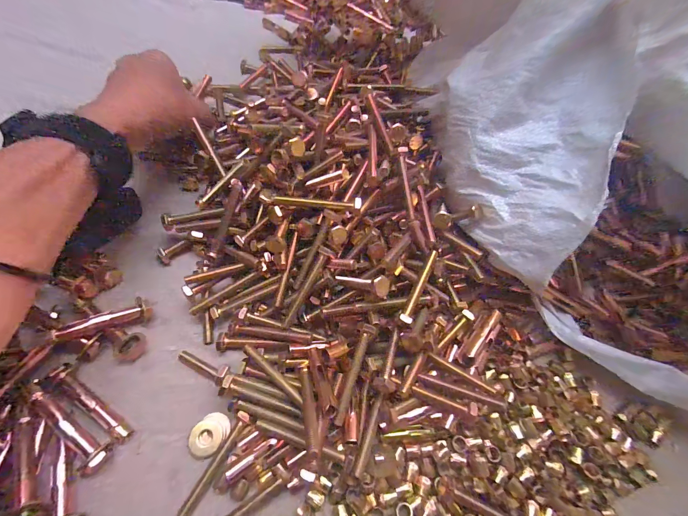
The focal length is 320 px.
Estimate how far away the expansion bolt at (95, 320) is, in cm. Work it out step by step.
Opposite edges: (55, 341), (150, 306)
Actual size ≈ 7.1 cm
Size in pixels = √((150 − 55)² + (341 − 306)²) = 101 px
Depth = focal length × actual size / size in pixels = 320 × 7.1 / 101 = 22.5 cm
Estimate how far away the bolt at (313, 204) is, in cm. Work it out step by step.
Opposite edges: (266, 202), (361, 204)
Actual size ≈ 7.3 cm
Size in pixels = √((361 − 266)² + (204 − 202)²) = 95 px
Depth = focal length × actual size / size in pixels = 320 × 7.3 / 95 = 24.6 cm
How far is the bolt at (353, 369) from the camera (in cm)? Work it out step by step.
Opposite edges: (370, 325), (336, 425)
Actual size ≈ 6.8 cm
Size in pixels = √((370 − 336)² + (425 − 325)²) = 106 px
Depth = focal length × actual size / size in pixels = 320 × 6.8 / 106 = 20.5 cm
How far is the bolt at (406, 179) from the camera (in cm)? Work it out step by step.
Opposite edges: (401, 146), (411, 221)
Actual size ≈ 5.9 cm
Size in pixels = √((411 − 401)² + (221 − 146)²) = 76 px
Depth = focal length × actual size / size in pixels = 320 × 5.9 / 76 = 24.8 cm
